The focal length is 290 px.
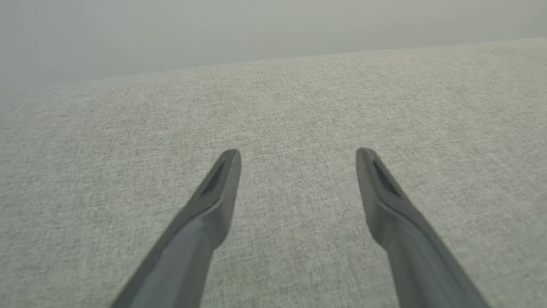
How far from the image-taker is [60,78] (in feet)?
1.61

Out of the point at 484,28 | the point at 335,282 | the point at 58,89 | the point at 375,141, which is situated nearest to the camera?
the point at 335,282

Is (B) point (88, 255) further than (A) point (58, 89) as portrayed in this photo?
No

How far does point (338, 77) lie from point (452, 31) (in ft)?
1.60

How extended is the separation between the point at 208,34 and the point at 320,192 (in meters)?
0.43

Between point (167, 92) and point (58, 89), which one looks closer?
point (167, 92)

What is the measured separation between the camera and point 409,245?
6.8 centimetres

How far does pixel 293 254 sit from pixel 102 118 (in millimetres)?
160

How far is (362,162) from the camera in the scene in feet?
0.32

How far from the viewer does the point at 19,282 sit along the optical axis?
0.11 meters

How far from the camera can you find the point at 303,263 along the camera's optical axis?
11.3 centimetres

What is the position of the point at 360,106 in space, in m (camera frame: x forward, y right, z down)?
(0.196, 0.061, -0.033)

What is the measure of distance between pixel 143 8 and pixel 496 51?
1.583 feet

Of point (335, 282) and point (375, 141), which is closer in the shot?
point (335, 282)

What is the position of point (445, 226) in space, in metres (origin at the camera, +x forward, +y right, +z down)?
(0.122, 0.075, 0.031)

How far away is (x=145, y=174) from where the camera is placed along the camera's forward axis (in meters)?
0.15

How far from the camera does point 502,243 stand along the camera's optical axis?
0.377 ft

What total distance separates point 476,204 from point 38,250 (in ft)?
0.63

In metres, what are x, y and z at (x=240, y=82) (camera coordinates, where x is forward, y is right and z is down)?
(0.236, -0.027, -0.059)

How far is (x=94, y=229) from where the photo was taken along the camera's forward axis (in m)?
0.13

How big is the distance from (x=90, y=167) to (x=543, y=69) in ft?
1.20

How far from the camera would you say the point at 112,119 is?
0.642 feet

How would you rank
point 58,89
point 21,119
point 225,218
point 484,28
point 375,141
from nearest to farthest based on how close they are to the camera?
point 225,218 < point 375,141 < point 21,119 < point 58,89 < point 484,28
